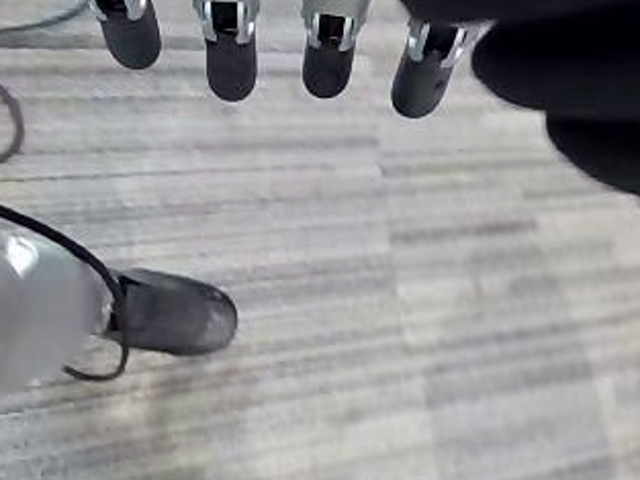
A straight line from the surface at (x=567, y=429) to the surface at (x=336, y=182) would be 0.371m long.
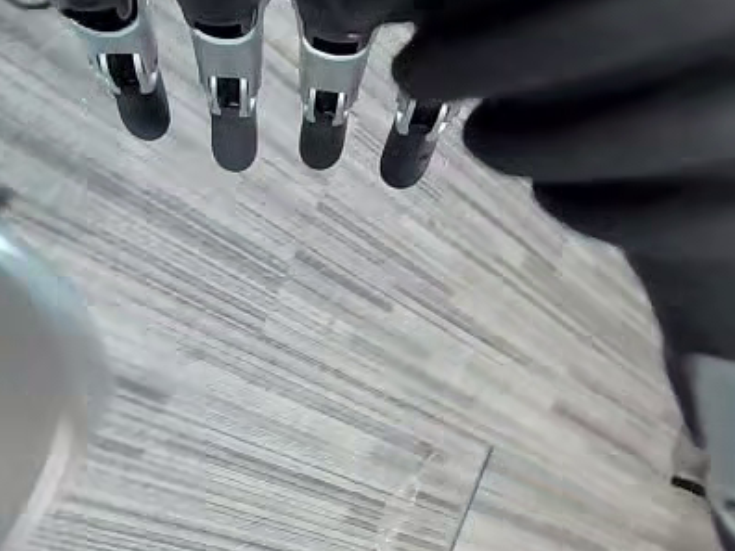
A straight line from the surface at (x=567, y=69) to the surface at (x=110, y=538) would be 0.707m long.
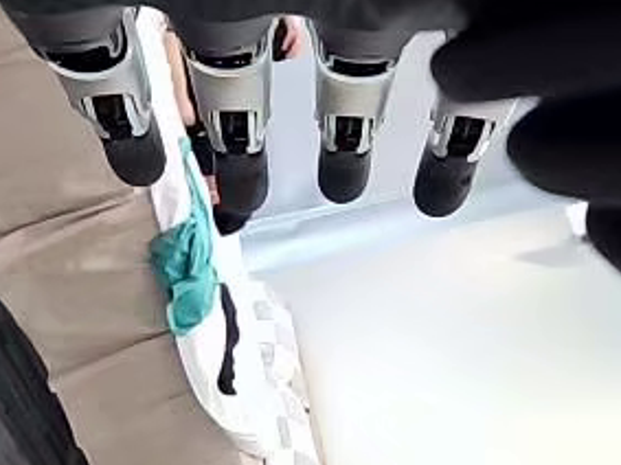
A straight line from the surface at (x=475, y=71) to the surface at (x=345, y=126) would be 0.098m long.
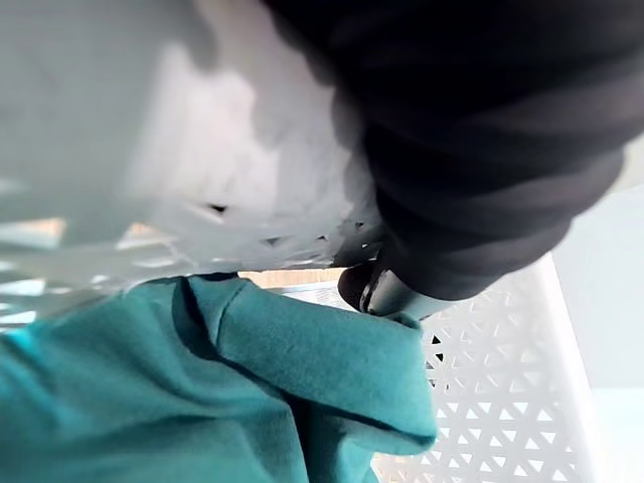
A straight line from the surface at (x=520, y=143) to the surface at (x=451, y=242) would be 0.027m long.
